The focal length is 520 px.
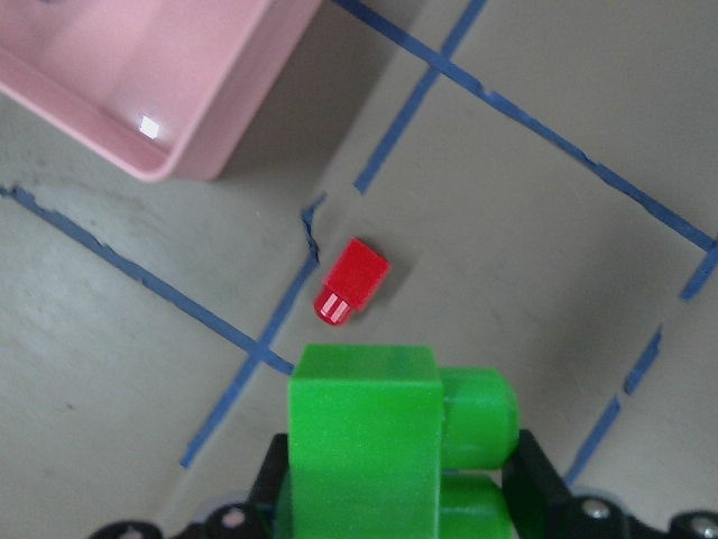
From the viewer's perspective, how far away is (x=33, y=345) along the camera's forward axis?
0.377 m

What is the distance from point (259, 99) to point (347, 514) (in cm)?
29.6

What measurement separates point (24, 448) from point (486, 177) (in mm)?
389

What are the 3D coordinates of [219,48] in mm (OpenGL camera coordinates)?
(-98, 152, -360)

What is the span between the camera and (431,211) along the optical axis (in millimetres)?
369

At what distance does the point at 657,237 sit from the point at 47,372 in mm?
448

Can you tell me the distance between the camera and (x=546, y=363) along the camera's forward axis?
375 mm

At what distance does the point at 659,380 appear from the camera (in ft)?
1.230

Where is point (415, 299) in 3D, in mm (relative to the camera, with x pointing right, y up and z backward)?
(39, -21, -373)

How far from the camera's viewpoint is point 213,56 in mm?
360

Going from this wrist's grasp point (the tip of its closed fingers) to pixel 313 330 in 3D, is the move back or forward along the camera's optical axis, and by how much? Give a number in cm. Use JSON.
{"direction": "forward", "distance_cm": 21.5}

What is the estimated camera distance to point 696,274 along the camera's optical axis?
0.370 meters

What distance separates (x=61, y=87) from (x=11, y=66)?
3.4cm

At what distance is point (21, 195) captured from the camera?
0.370 meters

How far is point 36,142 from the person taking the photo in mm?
368

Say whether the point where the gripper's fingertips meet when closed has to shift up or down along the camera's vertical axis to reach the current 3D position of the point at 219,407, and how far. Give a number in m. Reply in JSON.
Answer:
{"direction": "down", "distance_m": 0.042}

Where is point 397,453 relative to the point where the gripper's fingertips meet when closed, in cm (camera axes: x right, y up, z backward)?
(-0.3, 1.5, 3.9)

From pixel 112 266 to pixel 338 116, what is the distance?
19.3 centimetres

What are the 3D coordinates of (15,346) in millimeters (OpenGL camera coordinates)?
(-251, -56, -377)

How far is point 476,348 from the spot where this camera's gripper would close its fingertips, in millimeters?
226

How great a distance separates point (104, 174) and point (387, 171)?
0.200 m

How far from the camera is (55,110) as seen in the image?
28.7cm
